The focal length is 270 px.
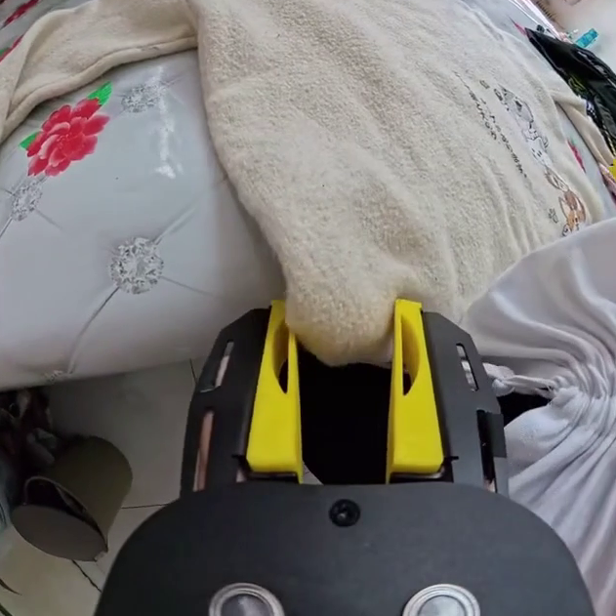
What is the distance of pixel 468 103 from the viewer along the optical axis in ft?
0.803

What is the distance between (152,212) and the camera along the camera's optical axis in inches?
6.64

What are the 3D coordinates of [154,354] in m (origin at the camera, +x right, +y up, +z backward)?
(-0.116, -0.035, -0.189)

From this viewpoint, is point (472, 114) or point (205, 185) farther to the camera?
point (472, 114)

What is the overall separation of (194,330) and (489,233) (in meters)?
0.277

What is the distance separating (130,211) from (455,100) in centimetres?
35.6

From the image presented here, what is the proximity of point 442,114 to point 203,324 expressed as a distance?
0.310 metres

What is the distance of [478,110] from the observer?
249 millimetres

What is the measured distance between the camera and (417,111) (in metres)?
0.217

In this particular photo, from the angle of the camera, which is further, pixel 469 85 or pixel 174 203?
pixel 469 85

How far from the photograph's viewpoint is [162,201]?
171mm

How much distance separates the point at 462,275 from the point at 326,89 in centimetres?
20.6

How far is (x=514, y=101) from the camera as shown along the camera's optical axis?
27.8 centimetres

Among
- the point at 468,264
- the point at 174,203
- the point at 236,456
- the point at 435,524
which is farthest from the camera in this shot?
the point at 468,264

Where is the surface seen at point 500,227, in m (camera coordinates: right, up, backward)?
(0.199, 0.085, -0.232)

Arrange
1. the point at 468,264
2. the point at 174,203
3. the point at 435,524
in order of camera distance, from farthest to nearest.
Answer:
the point at 468,264 > the point at 174,203 > the point at 435,524

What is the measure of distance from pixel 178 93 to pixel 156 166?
0.272ft

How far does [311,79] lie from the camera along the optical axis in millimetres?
194

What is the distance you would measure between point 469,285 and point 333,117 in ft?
0.616

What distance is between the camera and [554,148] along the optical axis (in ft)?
0.971

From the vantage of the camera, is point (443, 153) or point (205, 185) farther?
point (443, 153)

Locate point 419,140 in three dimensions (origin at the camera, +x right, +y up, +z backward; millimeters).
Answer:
(100, 159, -213)

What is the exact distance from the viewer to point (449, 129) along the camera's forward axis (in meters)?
0.227
